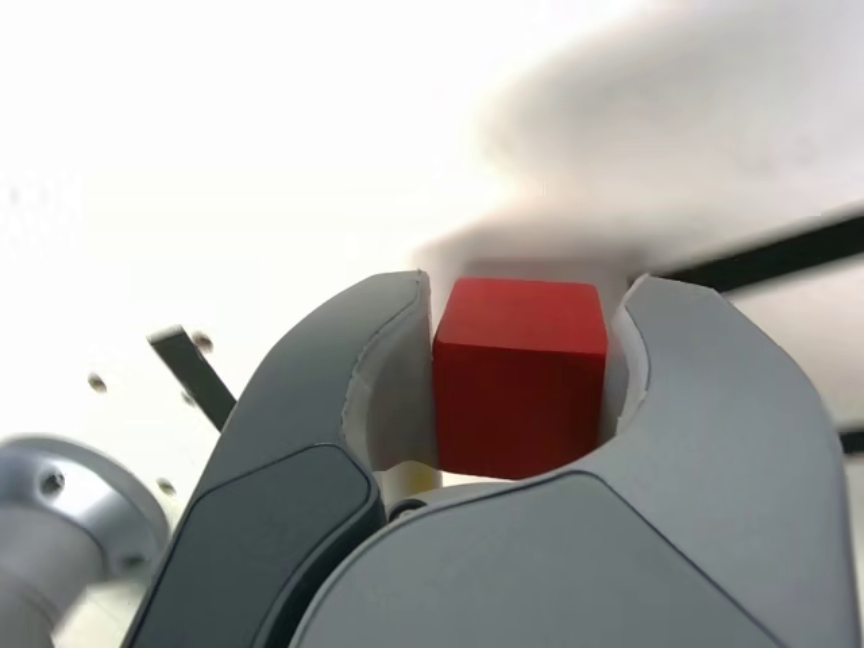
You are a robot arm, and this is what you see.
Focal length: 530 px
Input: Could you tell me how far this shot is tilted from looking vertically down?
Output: ~30°.
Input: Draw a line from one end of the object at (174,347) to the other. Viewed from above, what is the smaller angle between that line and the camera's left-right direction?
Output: ~65°.
